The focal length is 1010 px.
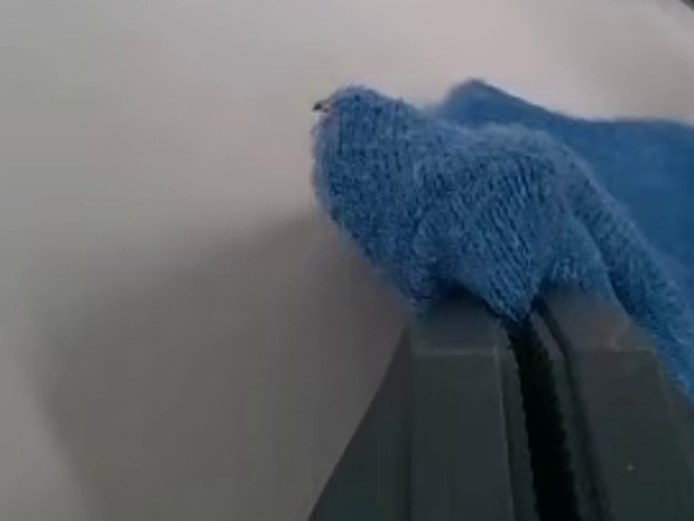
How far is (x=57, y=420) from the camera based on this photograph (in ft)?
0.420

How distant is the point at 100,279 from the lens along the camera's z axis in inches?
5.75

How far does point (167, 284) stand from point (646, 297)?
70mm

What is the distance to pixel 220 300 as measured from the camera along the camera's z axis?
0.149 meters

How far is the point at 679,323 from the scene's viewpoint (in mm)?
116

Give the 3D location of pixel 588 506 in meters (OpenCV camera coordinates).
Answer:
(0.016, 0.016, 0.064)

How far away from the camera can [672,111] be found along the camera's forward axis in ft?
0.745

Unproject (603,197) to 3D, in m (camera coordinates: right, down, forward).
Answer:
(0.029, -0.007, 0.110)

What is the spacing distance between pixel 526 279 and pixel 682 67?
0.175m

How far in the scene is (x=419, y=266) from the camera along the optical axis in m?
0.095

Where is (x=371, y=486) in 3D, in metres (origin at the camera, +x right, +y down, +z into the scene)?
(0.002, 0.015, 0.066)

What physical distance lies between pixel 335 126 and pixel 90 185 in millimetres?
60

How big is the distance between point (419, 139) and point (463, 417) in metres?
0.043

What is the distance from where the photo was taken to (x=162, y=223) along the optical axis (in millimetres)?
158

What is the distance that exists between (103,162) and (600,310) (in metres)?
0.103

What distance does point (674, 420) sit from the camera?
2.72 inches

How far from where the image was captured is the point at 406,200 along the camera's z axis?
0.326ft
